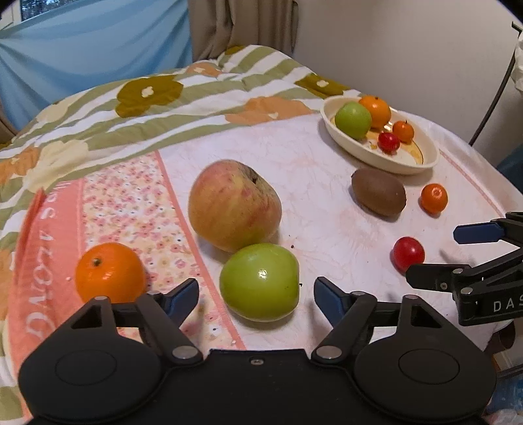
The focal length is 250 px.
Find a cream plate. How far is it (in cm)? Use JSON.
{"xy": [416, 157], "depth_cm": 31.5}
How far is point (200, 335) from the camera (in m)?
0.162
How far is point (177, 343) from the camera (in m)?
0.066
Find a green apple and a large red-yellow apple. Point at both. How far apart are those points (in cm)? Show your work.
Green apple: pixel (260, 278), depth ≈ 14.6 cm
Large red-yellow apple: pixel (235, 210), depth ≈ 15.8 cm
Difference across the image ≈ 4.5 cm
Depth difference = 15.8 - 14.6 = 1.2 cm
Distance = sqrt(difference across the image^2 + depth difference^2) = sqrt(4.5^2 + 1.2^2) = 4.7 cm
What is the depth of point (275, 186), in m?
0.258
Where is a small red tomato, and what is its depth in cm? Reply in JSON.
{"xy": [407, 251], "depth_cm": 18.7}
